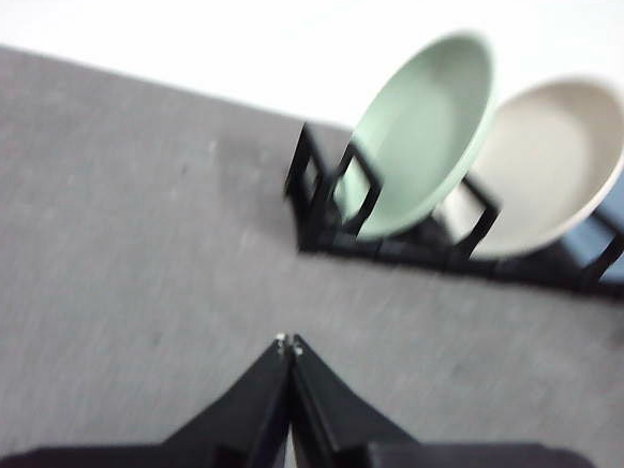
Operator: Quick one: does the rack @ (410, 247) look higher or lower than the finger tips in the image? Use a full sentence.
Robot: The rack @ (410, 247) is higher in the image.
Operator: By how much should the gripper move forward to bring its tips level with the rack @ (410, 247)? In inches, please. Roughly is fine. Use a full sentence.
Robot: The axial distance from the jaws to the rack @ (410, 247) is 12 inches.
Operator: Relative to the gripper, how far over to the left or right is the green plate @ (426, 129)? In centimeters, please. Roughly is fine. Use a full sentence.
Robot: Laterally, the green plate @ (426, 129) lies away from the gripper tips by 13 centimeters right.
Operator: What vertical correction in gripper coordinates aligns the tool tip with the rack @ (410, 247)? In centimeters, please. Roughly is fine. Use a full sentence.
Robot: The TCP, moving up or down in gripper coordinates to center on the rack @ (410, 247), needs to go 8 centimeters down.
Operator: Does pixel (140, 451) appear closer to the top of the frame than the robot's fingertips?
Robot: No.
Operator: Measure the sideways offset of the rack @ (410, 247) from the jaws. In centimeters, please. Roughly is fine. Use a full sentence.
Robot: Centering the tool tip on the rack @ (410, 247) calls for a sideways translation of 11 centimeters right.
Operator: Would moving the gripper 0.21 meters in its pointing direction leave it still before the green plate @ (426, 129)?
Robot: yes
